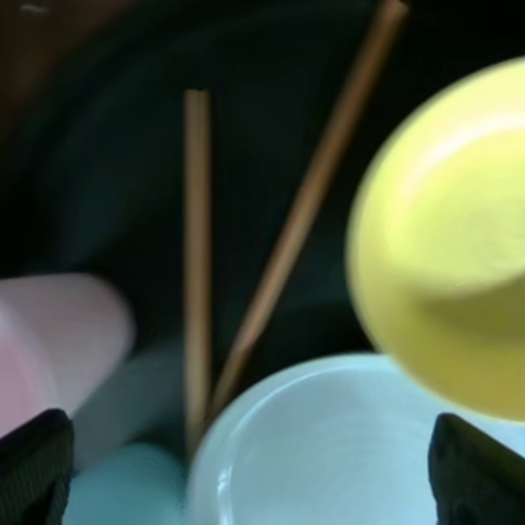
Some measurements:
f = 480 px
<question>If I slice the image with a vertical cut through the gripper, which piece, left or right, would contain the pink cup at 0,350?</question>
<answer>left</answer>
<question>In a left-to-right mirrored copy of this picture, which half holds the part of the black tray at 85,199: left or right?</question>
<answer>right</answer>
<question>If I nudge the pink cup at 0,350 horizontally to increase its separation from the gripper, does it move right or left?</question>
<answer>left</answer>
